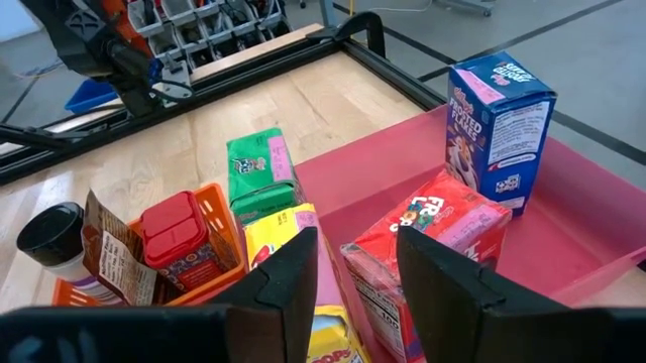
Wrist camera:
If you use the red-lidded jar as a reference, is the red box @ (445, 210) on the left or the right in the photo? right
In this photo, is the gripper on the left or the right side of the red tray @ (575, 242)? left
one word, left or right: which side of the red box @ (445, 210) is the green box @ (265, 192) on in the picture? left
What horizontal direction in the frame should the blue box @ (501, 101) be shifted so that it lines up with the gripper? left
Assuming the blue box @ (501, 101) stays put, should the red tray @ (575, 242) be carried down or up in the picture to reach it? up
